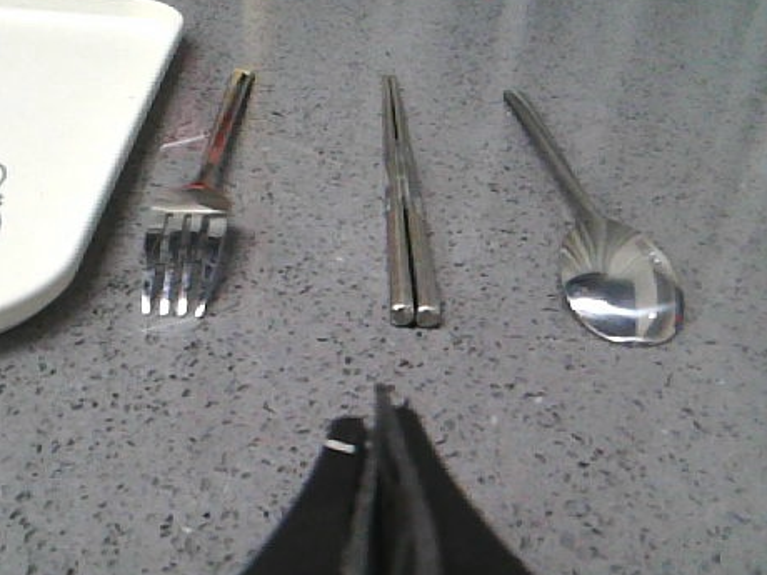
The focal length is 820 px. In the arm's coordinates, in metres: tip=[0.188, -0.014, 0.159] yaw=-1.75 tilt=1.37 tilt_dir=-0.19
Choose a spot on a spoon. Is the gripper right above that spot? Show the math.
Spoon: at (592, 230)
Spot straight below the gripper: below the picture
Offset right in the picture ≈ 0.076 m
Offset up in the picture ≈ 0.161 m
Picture right, in the arm's axes = (cos(yaw), sin(yaw)) = (cos(-1.75), sin(-1.75)) = (-0.178, -0.984)
Picture up, in the arm's axes = (-sin(yaw), cos(yaw)) = (0.984, -0.178)
Move = offset right × picture right + offset up × picture up = 0.076 × (-0.178, -0.984) + 0.161 × (0.984, -0.178) = (0.145, -0.103) m
Goal = tip + move = (0.188, -0.014) + (0.145, -0.103) = (0.333, -0.117) m
Length of the move = √(0.145² + (-0.103)²) = 0.178 m
Lined up (within 0.02 m)? 0.178 ≥ 0.02, so no
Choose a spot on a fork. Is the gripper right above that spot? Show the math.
Fork: at (197, 207)
Spot straight below the gripper: below the picture
Offset right in the picture ≈ -0.052 m
Offset up in the picture ≈ 0.137 m
Picture right, in the arm's axes = (cos(yaw), sin(yaw)) = (cos(-1.75), sin(-1.75)) = (-0.178, -0.984)
Picture up, in the arm's axes = (-sin(yaw), cos(yaw)) = (0.984, -0.178)
Move = offset right × picture right + offset up × picture up = -0.052 × (-0.178, -0.984) + 0.137 × (0.984, -0.178) = (0.144, 0.027) m
Goal = tip + move = (0.188, -0.014) + (0.144, 0.027) = (0.332, 0.013) m
Length of the move = √(0.144² + 0.027²) = 0.147 m
Lined up (within 0.02 m)? 0.147 ≥ 0.02, so no
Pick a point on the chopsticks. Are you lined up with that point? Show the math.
Chopsticks: at (406, 207)
Spot straight below the gripper: below the picture
Offset right in the picture ≈ 0.012 m
Offset up in the picture ≈ 0.162 m
Picture right, in the arm's axes = (cos(yaw), sin(yaw)) = (cos(-1.75), sin(-1.75)) = (-0.178, -0.984)
Picture up, in the arm's axes = (-sin(yaw), cos(yaw)) = (0.984, -0.178)
Move = offset right × picture right + offset up × picture up = 0.012 × (-0.178, -0.984) + 0.162 × (0.984, -0.178) = (0.157, -0.041) m
Goal = tip + move = (0.188, -0.014) + (0.157, -0.041) = (0.345, -0.055) m
Length of the move = √(0.157² + (-0.041)²) = 0.162 m
Lined up (within 0.02 m)? 0.162 ≥ 0.02, so no
